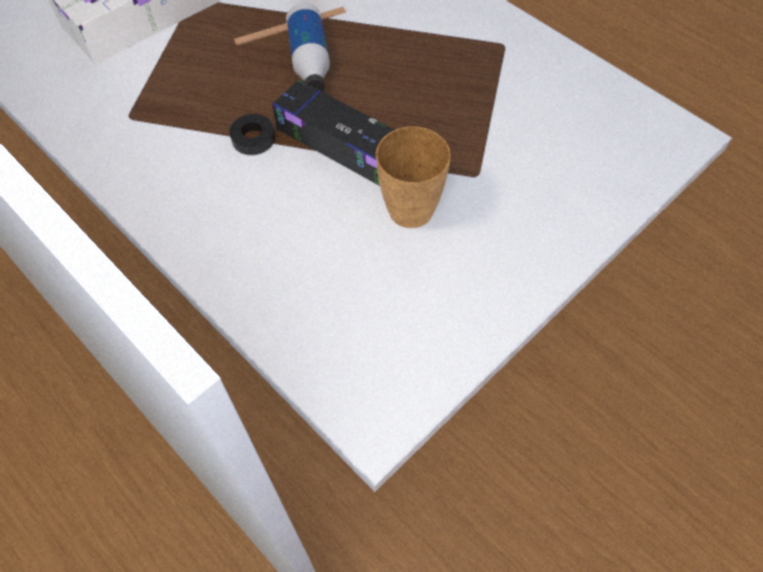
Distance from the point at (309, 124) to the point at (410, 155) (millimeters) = 161
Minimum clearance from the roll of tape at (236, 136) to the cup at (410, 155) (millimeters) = 200
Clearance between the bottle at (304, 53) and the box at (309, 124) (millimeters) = 10
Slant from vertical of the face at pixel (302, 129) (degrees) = 0
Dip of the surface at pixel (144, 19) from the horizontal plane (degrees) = 90
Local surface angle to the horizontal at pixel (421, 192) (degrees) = 87
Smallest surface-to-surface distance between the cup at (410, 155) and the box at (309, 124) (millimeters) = 10
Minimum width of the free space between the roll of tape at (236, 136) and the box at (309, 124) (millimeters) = 6
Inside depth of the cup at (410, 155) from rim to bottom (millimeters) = 117
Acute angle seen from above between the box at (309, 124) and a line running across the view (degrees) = 35
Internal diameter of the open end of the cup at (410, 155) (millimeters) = 92
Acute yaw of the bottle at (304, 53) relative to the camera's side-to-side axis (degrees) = 81
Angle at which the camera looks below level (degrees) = 59
